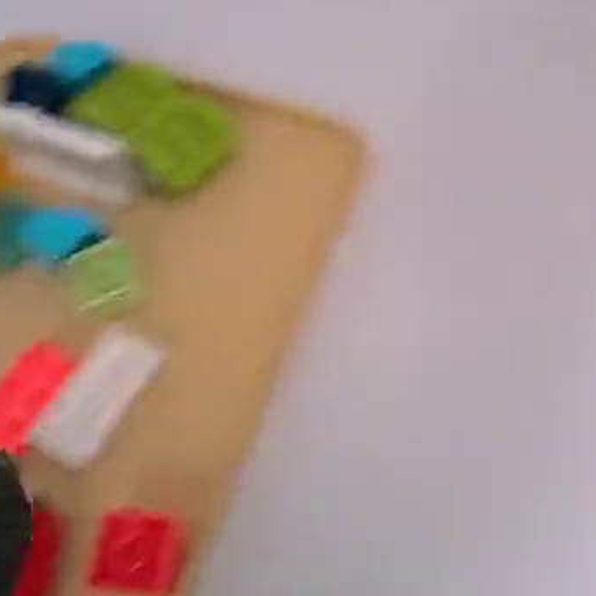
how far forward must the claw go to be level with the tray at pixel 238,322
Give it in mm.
About 233 mm
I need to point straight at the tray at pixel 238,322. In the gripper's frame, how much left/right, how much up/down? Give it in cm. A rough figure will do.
Left 6 cm, down 12 cm
